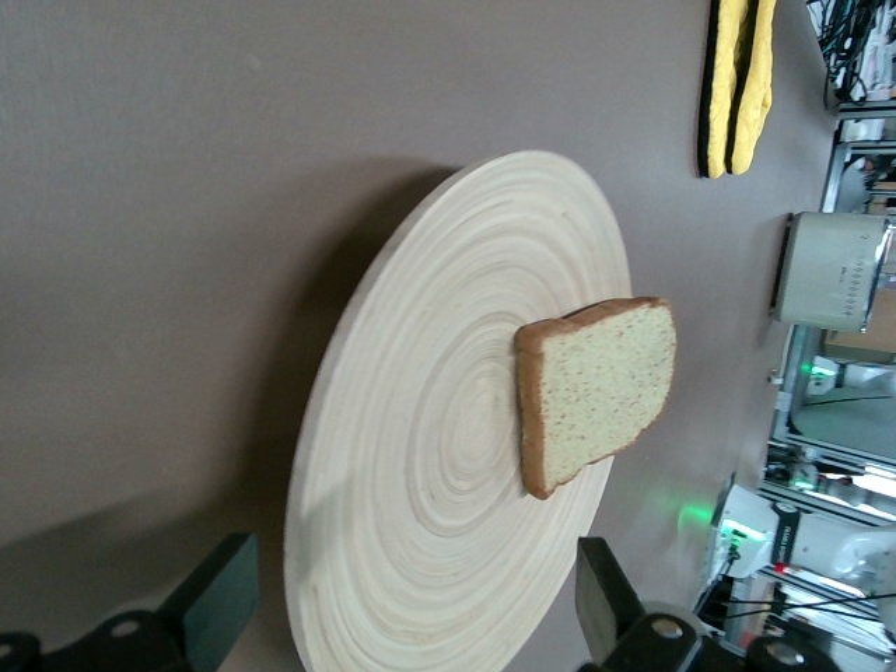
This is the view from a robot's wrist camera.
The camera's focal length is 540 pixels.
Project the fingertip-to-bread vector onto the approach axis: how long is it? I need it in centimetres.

18.6 cm.

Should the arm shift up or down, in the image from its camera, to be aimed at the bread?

Up.

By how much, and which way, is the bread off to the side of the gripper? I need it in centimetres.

Right by 10.2 cm.

